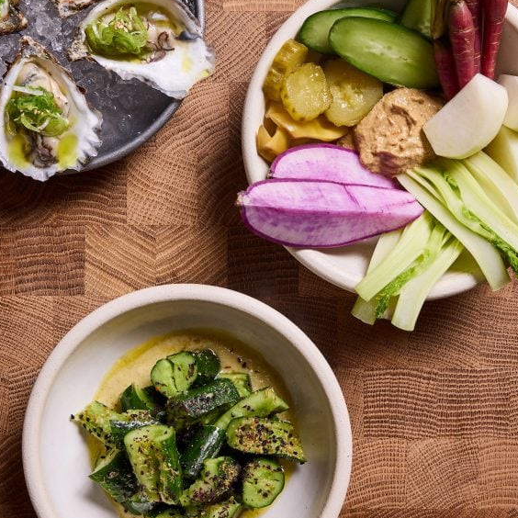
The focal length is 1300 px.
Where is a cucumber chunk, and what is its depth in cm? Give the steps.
Pixel: (386, 50)
Edge pixels: (331, 28), (438, 77)
Size in the image = √((438 - 331)² + (77 - 28)²) = 118 px
Actual size ≈ 5.9 cm
Depth = focal length × actual size / size in the image = 1300 × 5.9 / 118 = 65.0 cm
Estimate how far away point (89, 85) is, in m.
0.706
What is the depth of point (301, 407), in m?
0.697
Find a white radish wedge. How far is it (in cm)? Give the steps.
Pixel: (467, 118)
Edge pixels: (435, 152), (501, 85)
Size in the image = √((501 - 435)² + (152 - 85)²) = 94 px
Actual size ≈ 4.6 cm
Depth = focal length × actual size / size in the image = 1300 × 4.6 / 94 = 63.6 cm
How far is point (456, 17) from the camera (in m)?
0.628
